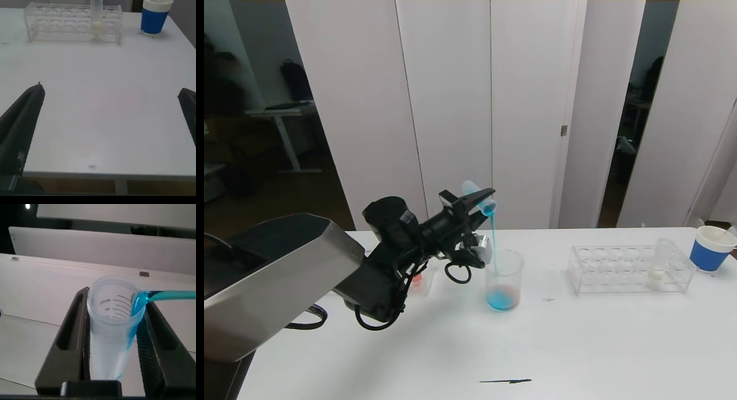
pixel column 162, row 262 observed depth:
99.4 centimeters
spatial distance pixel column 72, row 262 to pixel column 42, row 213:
89.4 centimeters
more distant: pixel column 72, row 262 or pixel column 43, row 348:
Pixel column 43, row 348
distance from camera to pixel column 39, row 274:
93.5 centimeters
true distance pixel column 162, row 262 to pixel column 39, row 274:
67.9 centimeters
